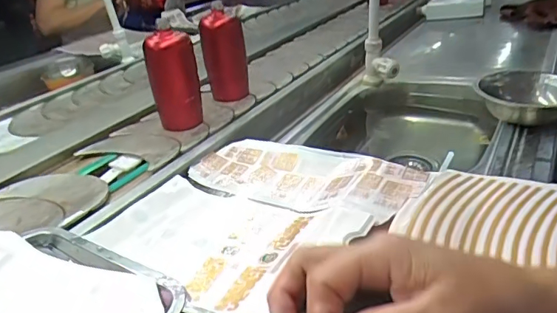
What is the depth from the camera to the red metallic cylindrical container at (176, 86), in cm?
86.6
